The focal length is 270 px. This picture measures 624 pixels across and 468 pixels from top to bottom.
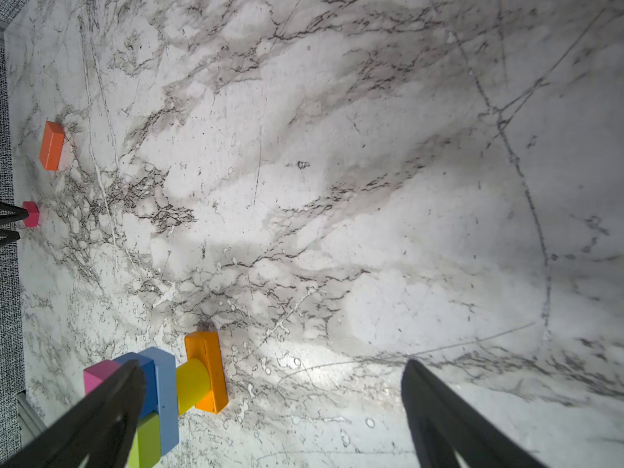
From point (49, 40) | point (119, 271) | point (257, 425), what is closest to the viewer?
point (257, 425)

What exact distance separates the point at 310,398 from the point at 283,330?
0.045m

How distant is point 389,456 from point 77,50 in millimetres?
508

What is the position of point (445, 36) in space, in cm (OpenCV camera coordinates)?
(6.4, -9.0, 13.7)

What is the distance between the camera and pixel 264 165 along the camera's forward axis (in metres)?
0.188

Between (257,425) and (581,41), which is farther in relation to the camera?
(257,425)

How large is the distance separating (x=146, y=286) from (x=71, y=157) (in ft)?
0.750

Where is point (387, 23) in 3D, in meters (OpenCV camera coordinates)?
(0.040, -0.106, 0.147)

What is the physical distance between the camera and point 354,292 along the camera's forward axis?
0.550ft

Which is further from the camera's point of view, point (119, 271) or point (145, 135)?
point (119, 271)

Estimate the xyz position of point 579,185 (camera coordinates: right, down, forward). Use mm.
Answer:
(107, -19, 124)

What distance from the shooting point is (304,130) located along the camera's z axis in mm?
173

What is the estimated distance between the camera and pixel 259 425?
0.209 m

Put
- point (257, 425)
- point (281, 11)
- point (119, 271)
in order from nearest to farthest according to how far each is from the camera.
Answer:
point (281, 11) → point (257, 425) → point (119, 271)

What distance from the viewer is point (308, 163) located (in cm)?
17.3

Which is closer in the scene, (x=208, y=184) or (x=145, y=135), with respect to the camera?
(x=208, y=184)

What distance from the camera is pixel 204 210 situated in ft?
0.716

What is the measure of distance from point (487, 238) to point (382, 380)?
0.092 m

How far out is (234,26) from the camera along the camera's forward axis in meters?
0.189

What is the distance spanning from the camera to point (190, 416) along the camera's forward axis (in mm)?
247

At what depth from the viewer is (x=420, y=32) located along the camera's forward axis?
141mm

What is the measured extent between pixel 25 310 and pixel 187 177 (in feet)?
1.814

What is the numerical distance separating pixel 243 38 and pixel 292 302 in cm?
18.3
